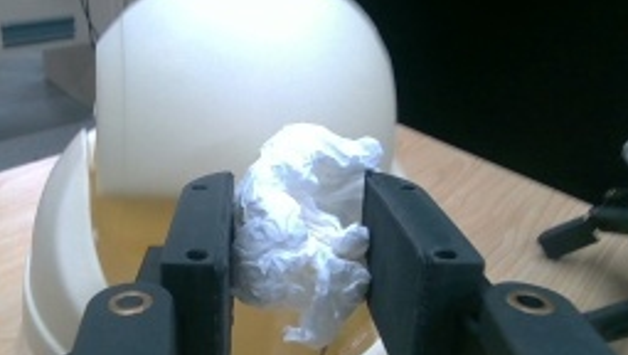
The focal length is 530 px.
[INFO] lens-to-spot at pixel <326, 65> distance (centimeters): 15.3
[INFO] farther from viewpoint the spot at pixel <28, 124> vs the crumpled white paper wad located at <304, 223>: spot at pixel <28, 124>
[INFO] the spot at pixel <592, 168> vs the spot at pixel <498, 334> farther: spot at pixel <592, 168>
[INFO] estimated 3D distance, the crumpled white paper wad located at <304, 223> to the spot at pixel <158, 149> (centimeters): 5.7
[INFO] which farther the spot at pixel <235, 23> vs the spot at pixel <338, 200>: spot at pixel <235, 23>
[INFO] lens-to-spot at pixel <158, 149> distance (centimeters): 13.9
